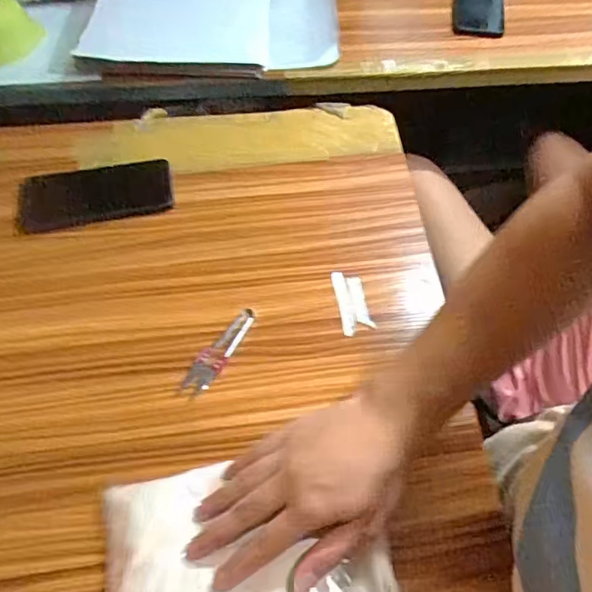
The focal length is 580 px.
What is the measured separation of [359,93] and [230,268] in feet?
1.217

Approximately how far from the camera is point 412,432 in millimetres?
421

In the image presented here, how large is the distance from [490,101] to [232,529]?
2.402 ft

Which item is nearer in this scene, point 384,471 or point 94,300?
point 384,471

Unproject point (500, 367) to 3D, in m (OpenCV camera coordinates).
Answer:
(0.152, 0.053, 0.422)

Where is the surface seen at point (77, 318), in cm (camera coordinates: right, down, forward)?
(-21.4, 2.1, 59.9)

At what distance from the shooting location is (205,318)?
59.4 centimetres

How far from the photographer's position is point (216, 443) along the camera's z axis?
528 millimetres

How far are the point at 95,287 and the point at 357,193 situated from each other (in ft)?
1.002

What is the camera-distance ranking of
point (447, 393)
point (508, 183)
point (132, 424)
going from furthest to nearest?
point (508, 183), point (132, 424), point (447, 393)

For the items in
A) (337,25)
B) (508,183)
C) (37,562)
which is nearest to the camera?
(37,562)

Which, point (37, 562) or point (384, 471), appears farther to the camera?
point (37, 562)

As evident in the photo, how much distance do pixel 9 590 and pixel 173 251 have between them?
1.066 feet

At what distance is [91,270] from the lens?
63.0cm

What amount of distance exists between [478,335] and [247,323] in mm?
246

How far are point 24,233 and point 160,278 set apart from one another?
0.539ft

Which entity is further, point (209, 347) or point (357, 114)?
point (357, 114)

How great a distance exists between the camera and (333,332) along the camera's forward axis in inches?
22.96

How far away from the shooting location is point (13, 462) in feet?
1.728

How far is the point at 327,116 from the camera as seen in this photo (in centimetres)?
74.4

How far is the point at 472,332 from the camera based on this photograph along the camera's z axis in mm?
422

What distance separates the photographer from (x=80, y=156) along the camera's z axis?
0.716m

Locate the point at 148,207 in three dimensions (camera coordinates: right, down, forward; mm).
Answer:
(-167, -102, 674)
